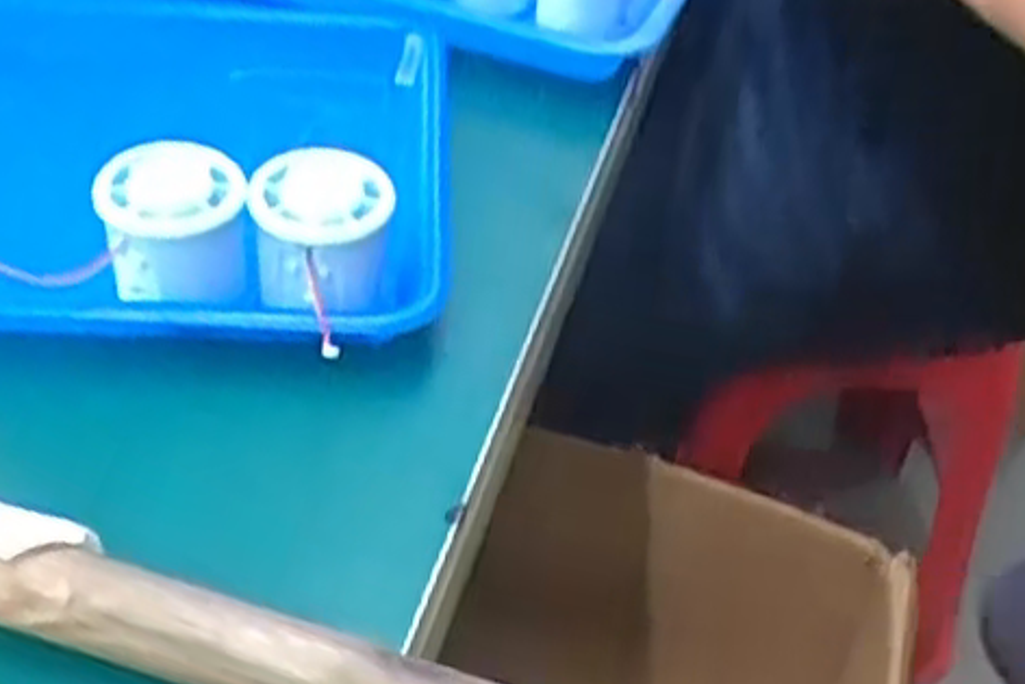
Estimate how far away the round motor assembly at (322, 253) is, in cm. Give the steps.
Edge pixels: (324, 147), (324, 357)
Actual size: about 8.4 cm
Apparent size = 357 - 147 = 210 px
Focal length: about 1360 px
Distance = focal length * actual size / apparent size = 1360 * 8.4 / 210 = 54.4 cm
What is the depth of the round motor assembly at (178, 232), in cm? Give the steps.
Edge pixels: (168, 139), (168, 302)
Actual size: about 6.6 cm
Apparent size = 302 - 139 = 163 px
Distance = focal length * actual size / apparent size = 1360 * 6.6 / 163 = 55.1 cm
